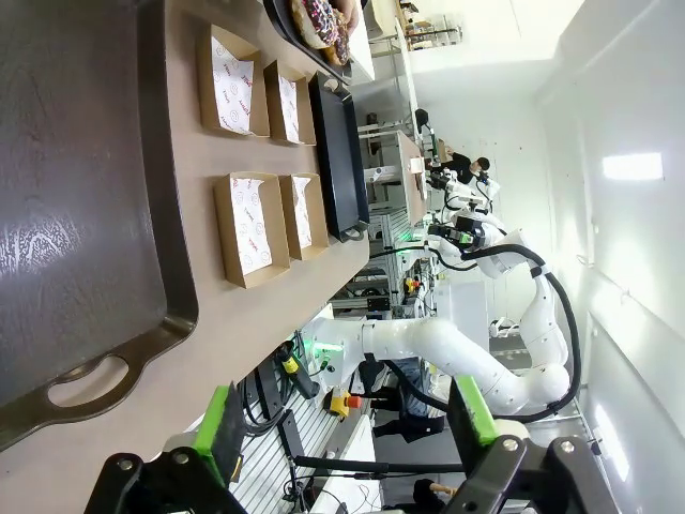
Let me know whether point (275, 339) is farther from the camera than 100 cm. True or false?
false
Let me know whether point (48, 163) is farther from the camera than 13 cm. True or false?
true
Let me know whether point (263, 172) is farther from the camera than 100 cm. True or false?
false
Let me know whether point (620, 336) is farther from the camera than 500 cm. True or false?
false
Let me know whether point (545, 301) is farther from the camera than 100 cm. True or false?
false
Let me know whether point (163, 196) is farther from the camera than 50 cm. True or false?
false
